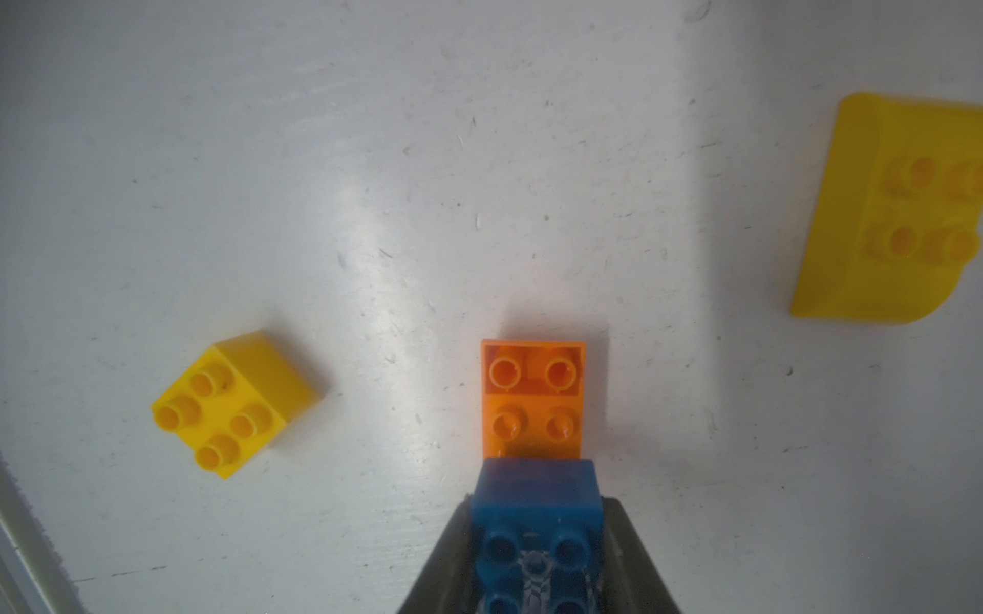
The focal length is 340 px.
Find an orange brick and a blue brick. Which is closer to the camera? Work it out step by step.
Orange brick: at (534, 398), depth ≈ 10.3 cm
Blue brick: at (536, 510), depth ≈ 7.9 cm
Depths: 7.9 < 10.3
Answer: blue brick
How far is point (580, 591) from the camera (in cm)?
7.7
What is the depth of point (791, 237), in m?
0.113
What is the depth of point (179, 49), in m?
0.104
